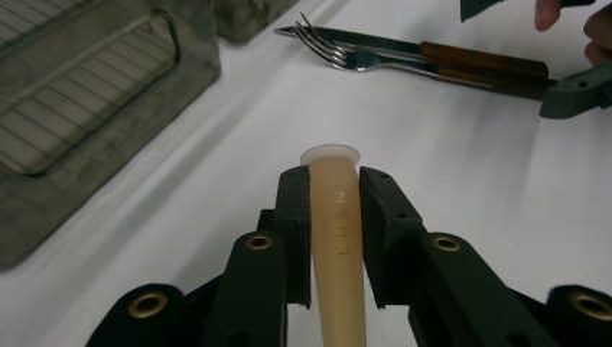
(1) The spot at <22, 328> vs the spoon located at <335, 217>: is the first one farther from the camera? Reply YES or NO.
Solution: YES
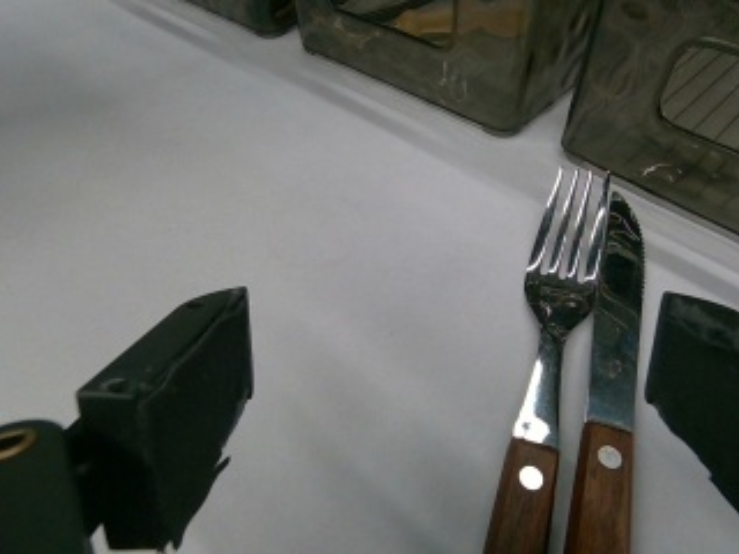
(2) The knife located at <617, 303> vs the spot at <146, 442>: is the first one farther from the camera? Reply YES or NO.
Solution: YES
